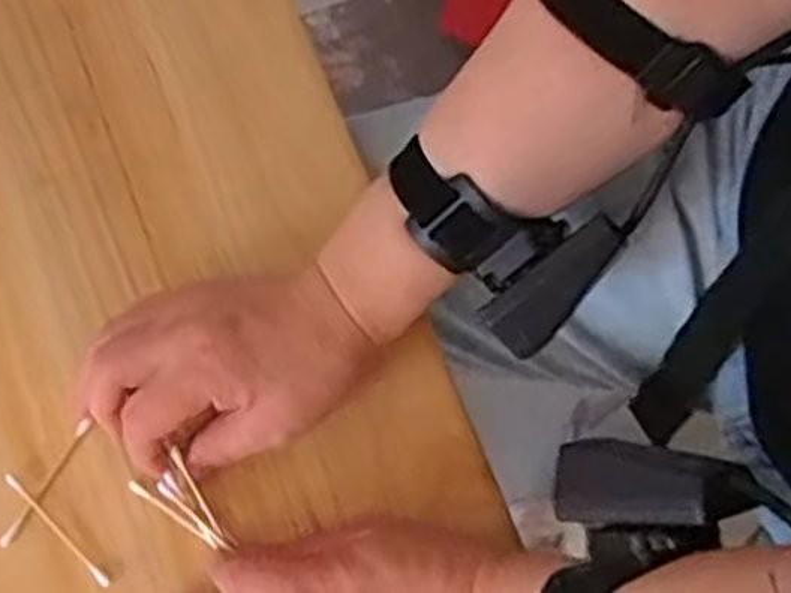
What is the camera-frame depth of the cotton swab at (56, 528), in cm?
50.5
